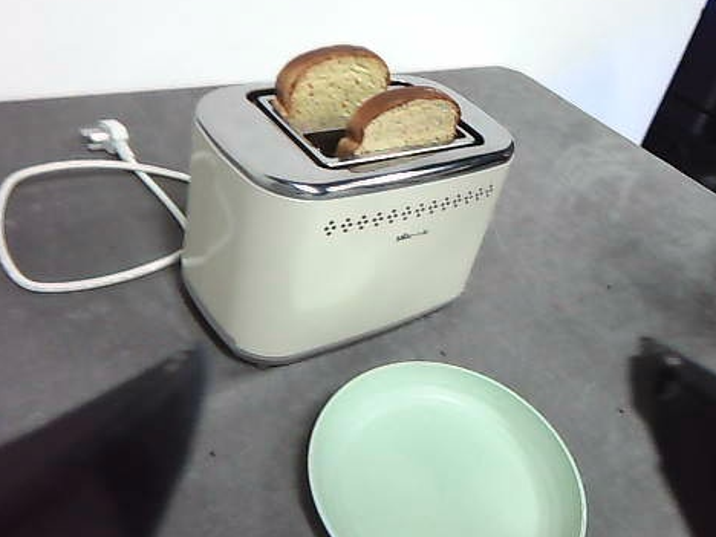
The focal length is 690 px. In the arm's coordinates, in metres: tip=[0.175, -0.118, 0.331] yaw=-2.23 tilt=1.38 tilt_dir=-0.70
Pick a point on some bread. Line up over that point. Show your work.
Bread: at (332, 86)
Where the gripper would land: below the picture
Gap right in the picture ≈ -0.045 m
Gap up in the picture ≈ 0.418 m
Picture right, in the arm's axes = (cos(yaw), sin(yaw)) = (cos(-2.23), sin(-2.23)) = (-0.612, -0.790)
Picture up, in the arm's axes = (-sin(yaw), cos(yaw)) = (0.790, -0.612)
Move = gap right · picture right + gap up · picture up = -0.045 · (-0.612, -0.790) + 0.418 · (0.790, -0.612) = (0.358, -0.220) m
New position = tip + move = (0.175, -0.118) + (0.358, -0.220) = (0.533, -0.338) m
Length of the move = √(0.358² + (-0.220)²) = 0.420 m
Lined up already (within 0.02 m)? 0.420 ≥ 0.02, so no
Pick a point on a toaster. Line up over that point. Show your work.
Toaster: at (337, 221)
Where the gripper would land: below the picture
Gap right in the picture ≈ -0.022 m
Gap up in the picture ≈ 0.307 m
Picture right, in the arm's axes = (cos(yaw), sin(yaw)) = (cos(-2.23), sin(-2.23)) = (-0.612, -0.790)
Picture up, in the arm's axes = (-sin(yaw), cos(yaw)) = (0.790, -0.612)
Move = gap right · picture right + gap up · picture up = -0.022 · (-0.612, -0.790) + 0.307 · (0.790, -0.612) = (0.256, -0.171) m
New position = tip + move = (0.175, -0.118) + (0.256, -0.171) = (0.431, -0.289) m
Length of the move = √(0.256² + (-0.171)²) = 0.308 m
Lined up already (within 0.02 m)? 0.308 ≥ 0.02, so no
